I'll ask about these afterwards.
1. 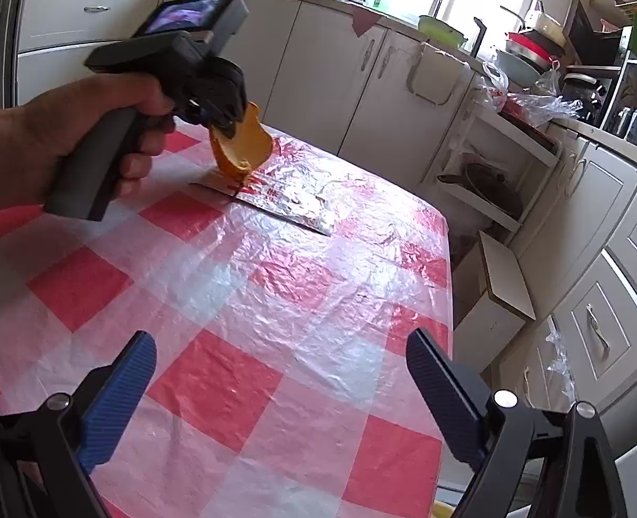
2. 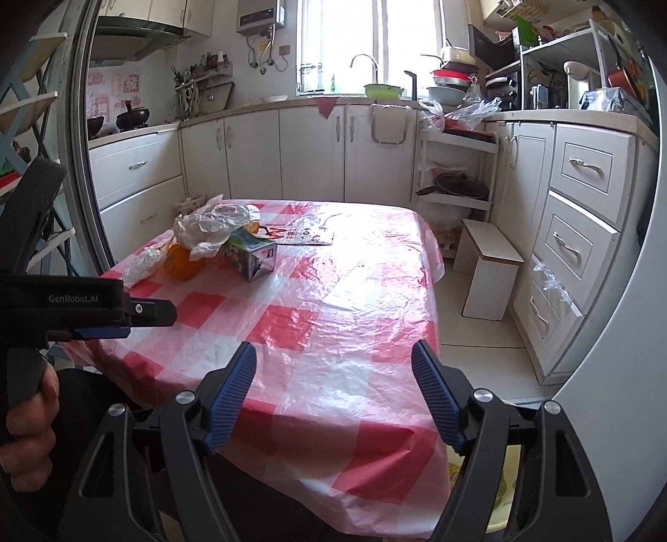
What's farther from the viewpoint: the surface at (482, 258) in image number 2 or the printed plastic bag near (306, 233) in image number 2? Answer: The surface at (482, 258) in image number 2.
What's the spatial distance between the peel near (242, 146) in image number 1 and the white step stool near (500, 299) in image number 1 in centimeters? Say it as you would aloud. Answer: Seventy-one centimetres.
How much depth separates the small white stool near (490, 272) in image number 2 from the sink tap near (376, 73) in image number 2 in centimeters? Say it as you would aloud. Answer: Sixty-five centimetres.
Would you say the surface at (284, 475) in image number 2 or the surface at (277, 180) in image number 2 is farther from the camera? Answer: The surface at (277, 180) in image number 2.
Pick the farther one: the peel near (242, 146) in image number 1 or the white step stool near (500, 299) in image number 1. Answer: The white step stool.
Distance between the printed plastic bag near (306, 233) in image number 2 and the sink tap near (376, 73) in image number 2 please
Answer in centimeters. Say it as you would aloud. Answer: One hundred sixty-nine centimetres.
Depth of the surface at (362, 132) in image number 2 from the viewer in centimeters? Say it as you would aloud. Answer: One hundred nineteen centimetres.
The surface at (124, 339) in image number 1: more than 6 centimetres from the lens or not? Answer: Yes.
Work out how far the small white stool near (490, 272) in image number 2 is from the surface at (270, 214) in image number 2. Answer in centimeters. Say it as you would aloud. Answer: Seventy-one centimetres.
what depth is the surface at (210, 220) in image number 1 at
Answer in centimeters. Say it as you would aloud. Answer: Twenty-six centimetres.
